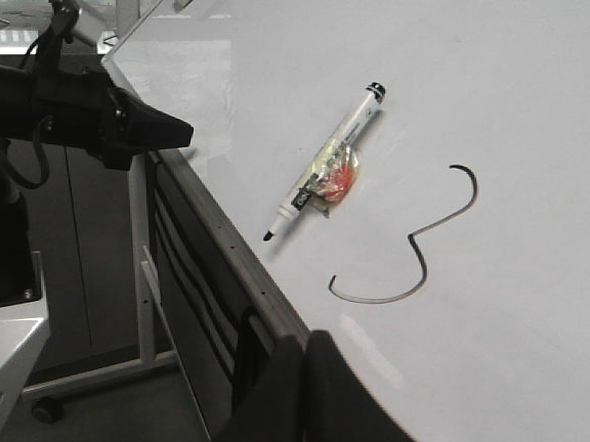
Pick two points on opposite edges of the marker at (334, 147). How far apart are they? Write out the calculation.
True span ≈ 13.7 cm
Endpoints: (265, 241), (381, 86)
Span in pixels = √((381 - 265)² + (241 - 86)²) = 194 px
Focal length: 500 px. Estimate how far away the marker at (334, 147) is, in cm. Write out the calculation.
Depth = focal length · true span / span in pixels = 500 · 13.7 / 194 = 35.3 cm
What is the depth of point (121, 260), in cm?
114.6
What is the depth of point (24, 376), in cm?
45.8
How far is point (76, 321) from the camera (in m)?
1.202
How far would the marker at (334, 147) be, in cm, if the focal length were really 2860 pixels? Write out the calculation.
Depth = focal length · true span / span in pixels = 2860 · 13.7 / 194 = 202.0 cm
